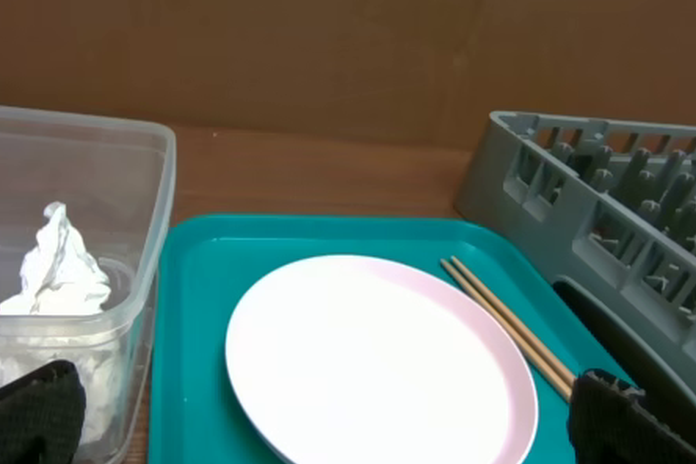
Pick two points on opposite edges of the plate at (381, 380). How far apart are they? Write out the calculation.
Physical size ≈ 17.9 cm
Edges: (229, 373), (529, 373)
Size in the image = 529 - 229 = 300 px
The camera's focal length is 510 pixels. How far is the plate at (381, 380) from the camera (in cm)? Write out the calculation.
Depth = focal length · physical size / size in the image = 510 · 17.9 / 300 = 30.4 cm
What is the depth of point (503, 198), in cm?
47.1
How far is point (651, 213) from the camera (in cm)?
56.2
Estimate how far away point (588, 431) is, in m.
0.089
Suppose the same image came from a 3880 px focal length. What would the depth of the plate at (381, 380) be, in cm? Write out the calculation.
Depth = focal length · physical size / size in the image = 3880 · 17.9 / 300 = 231.5 cm
